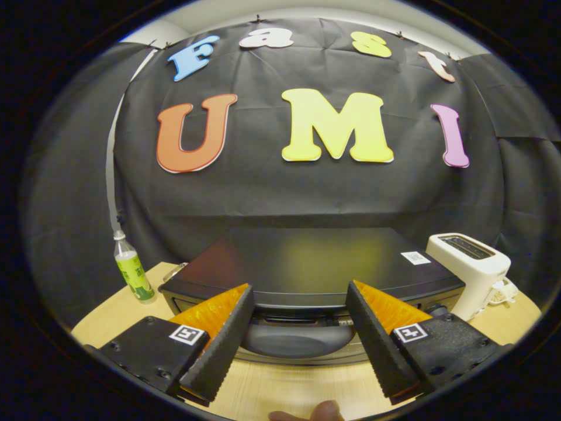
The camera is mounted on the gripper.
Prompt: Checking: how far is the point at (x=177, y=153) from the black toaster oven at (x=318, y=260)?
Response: 580 mm

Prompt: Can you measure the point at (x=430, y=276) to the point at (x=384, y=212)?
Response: 385 mm

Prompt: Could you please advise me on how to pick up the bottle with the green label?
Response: Grip it gently around the middle and keep it upright.

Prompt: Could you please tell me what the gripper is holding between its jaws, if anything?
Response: Nothing, the jaws are open.

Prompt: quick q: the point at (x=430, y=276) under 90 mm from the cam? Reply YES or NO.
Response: NO

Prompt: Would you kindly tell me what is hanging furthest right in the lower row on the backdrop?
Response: A purple letter I

